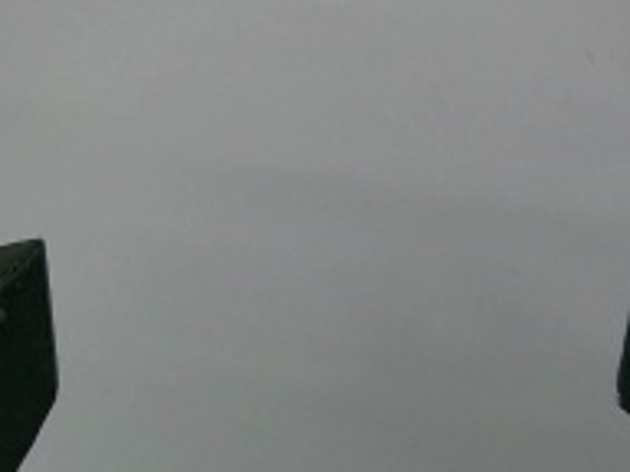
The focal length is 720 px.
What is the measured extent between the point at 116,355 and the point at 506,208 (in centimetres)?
10.9

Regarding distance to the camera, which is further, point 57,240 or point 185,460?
point 57,240

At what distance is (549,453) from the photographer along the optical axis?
156 mm

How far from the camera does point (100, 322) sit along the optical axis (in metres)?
0.173

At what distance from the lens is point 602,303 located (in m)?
0.180

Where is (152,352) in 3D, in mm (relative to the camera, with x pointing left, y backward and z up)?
(39, -168, -28)

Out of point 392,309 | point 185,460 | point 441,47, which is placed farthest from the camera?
point 441,47

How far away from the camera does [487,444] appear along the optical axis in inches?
6.19

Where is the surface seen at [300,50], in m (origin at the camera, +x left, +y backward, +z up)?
(0.005, -0.238, 0.062)

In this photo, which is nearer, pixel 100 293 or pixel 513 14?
pixel 100 293

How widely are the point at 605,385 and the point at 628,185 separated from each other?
6.3 centimetres

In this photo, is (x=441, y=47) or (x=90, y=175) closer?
(x=90, y=175)

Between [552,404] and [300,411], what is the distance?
0.057m

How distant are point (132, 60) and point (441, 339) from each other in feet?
0.455

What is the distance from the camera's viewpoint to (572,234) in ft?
0.630

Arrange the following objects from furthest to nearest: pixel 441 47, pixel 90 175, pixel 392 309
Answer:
pixel 441 47
pixel 90 175
pixel 392 309

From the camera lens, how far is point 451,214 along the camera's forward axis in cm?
19.5

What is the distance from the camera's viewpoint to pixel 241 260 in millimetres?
185

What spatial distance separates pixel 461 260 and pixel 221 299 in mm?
62

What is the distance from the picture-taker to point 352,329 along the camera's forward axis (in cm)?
17.3

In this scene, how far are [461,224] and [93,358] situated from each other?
0.100 meters

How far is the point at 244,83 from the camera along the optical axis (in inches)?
8.98

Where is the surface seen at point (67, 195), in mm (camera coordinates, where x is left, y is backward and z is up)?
(70, -199, 12)
